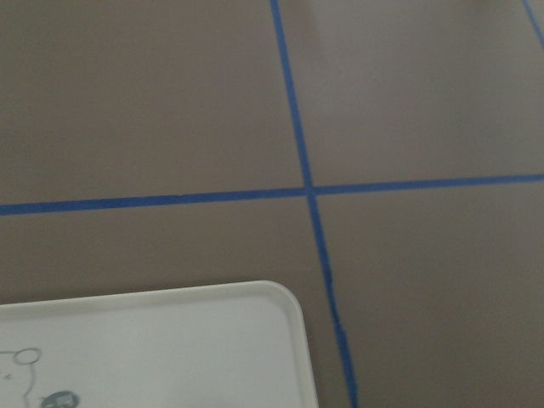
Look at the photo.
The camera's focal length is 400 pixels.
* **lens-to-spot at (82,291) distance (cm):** 34.0
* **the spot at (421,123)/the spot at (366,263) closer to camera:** spot at (366,263)
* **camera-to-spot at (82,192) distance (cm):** 36.7
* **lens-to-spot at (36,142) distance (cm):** 37.4
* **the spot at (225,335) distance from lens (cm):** 35.0
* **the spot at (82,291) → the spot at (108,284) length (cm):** 2.1
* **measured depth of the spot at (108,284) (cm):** 34.6
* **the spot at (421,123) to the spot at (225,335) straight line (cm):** 32.9
